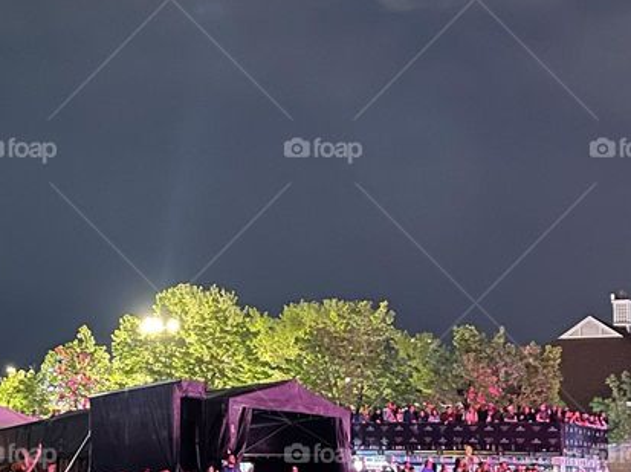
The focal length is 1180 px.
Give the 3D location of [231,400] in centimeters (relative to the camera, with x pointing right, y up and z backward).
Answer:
(-176, -346, -2467)

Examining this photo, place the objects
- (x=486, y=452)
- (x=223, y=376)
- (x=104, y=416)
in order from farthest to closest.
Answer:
(x=223, y=376) → (x=486, y=452) → (x=104, y=416)

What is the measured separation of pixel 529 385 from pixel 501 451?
1610 inches

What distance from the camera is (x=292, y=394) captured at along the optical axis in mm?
26692

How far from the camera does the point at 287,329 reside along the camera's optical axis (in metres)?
72.8

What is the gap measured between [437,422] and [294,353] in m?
38.0

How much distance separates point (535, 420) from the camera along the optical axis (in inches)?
1237

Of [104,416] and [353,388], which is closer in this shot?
[104,416]

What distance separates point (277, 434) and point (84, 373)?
151ft

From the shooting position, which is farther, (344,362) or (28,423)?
(344,362)

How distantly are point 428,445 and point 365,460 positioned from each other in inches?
69.9

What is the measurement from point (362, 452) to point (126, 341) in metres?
40.8

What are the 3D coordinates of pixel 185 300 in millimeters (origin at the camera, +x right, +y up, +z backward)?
(-7689, -3810, -69721)

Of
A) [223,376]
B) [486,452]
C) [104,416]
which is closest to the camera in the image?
[104,416]

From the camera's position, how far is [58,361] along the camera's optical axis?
73.7 metres

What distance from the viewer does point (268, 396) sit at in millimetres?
25902

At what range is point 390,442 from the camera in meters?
32.6

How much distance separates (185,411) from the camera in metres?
24.8

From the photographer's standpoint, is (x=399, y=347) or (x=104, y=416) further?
(x=399, y=347)

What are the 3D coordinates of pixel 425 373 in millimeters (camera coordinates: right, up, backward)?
(6959, -8725, -74906)

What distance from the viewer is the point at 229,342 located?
221 feet

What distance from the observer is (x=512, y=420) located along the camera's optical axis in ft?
104

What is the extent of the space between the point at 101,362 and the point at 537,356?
1059 inches
